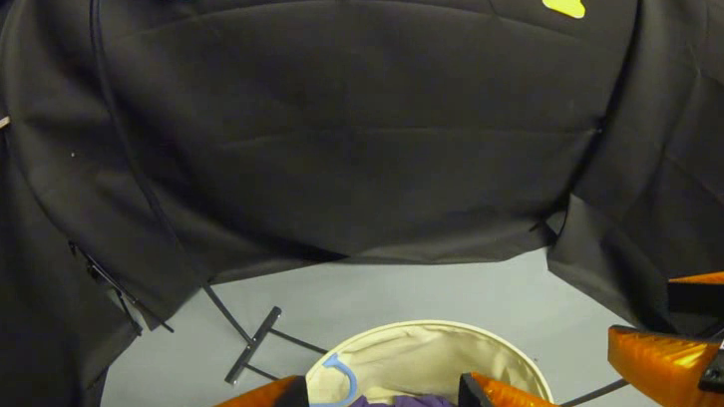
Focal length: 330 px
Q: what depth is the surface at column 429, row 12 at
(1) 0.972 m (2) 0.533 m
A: 2
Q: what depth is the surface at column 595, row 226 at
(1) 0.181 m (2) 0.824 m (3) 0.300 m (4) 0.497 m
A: 2
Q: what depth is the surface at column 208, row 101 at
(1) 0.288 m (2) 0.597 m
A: 2
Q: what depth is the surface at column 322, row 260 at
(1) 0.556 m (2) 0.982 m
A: 2
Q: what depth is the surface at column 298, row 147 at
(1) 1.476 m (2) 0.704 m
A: 2
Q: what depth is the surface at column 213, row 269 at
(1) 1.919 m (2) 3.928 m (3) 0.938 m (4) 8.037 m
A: 3
